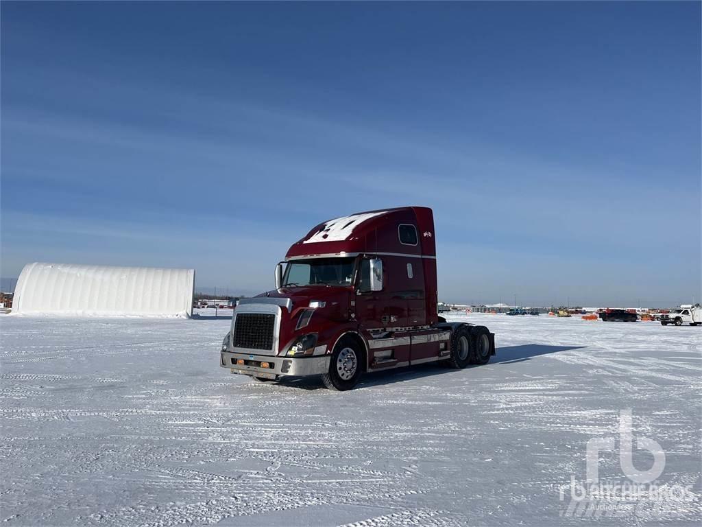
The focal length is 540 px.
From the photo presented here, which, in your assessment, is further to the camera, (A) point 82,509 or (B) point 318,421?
(B) point 318,421

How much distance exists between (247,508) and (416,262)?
27.8 ft

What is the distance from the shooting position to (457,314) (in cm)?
7281

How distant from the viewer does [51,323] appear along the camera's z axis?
31.3m

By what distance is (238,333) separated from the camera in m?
10.5

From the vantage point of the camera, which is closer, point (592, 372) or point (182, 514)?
point (182, 514)

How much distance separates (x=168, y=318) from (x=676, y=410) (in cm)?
3655

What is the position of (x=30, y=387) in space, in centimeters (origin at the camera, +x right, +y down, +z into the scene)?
(-593, 229, 995)

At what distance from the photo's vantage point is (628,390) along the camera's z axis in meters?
10.3

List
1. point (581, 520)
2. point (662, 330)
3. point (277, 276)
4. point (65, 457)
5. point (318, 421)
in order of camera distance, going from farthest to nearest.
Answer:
point (662, 330)
point (277, 276)
point (318, 421)
point (65, 457)
point (581, 520)

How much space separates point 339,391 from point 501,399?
9.57ft

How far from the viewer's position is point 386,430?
6.99 m

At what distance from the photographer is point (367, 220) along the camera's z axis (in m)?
11.3

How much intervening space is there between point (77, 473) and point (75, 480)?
23 cm

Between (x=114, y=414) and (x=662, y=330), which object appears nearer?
(x=114, y=414)

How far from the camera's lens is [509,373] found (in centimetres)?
1266

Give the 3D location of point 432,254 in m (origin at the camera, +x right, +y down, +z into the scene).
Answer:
(1.95, -0.20, 12.84)

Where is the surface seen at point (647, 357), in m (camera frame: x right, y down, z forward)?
(9.07, 2.88, 16.47)

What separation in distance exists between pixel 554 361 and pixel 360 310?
7.42 metres

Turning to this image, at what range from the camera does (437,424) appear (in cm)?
734

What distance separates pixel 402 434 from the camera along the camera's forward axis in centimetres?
676

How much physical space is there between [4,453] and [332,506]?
3.81 meters

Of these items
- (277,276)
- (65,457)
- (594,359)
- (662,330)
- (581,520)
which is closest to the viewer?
(581,520)
